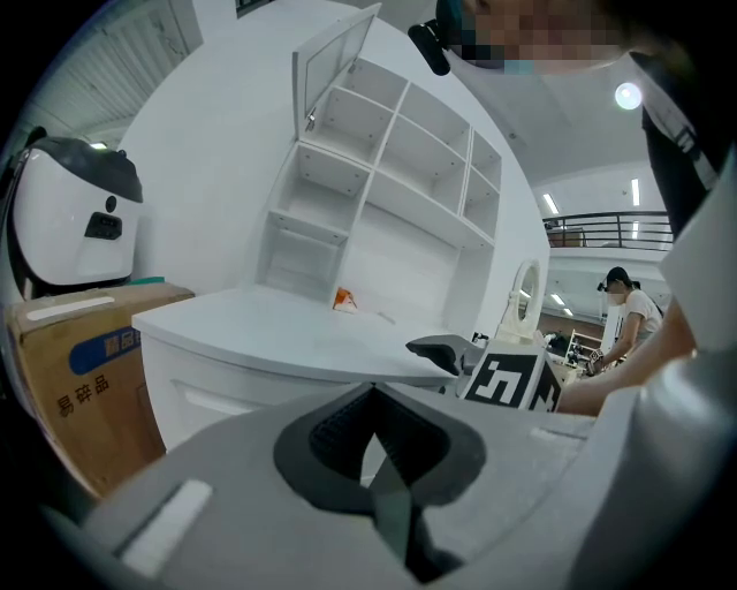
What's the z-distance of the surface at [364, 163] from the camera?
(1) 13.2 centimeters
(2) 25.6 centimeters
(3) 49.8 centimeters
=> 3
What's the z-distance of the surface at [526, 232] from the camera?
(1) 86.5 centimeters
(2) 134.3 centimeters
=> 2
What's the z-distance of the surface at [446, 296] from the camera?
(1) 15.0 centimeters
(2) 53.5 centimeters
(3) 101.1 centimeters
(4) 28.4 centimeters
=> 3
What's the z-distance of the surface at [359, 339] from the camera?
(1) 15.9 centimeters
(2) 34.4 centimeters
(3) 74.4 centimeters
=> 2
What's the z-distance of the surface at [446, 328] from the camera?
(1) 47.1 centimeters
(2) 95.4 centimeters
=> 2
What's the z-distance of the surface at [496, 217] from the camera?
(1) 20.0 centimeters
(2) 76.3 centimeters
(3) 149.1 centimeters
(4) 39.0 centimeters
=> 2
